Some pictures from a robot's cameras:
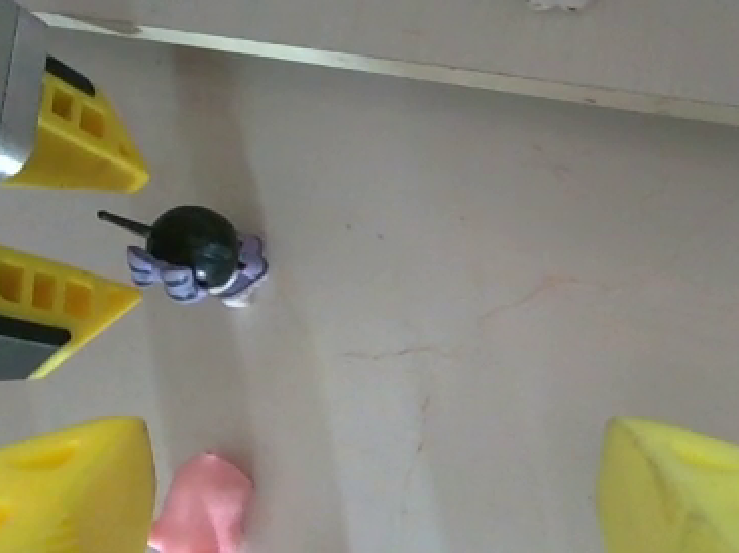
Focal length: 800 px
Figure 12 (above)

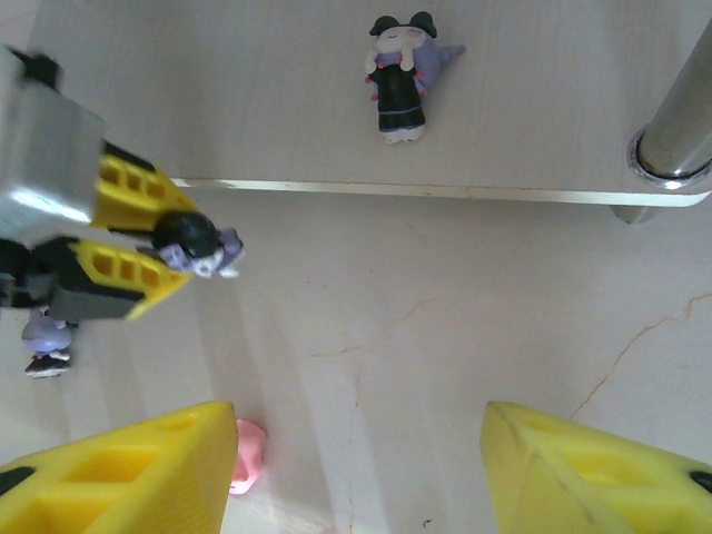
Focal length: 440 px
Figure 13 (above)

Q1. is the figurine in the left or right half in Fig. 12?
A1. Left.

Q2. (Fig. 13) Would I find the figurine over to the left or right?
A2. Left.

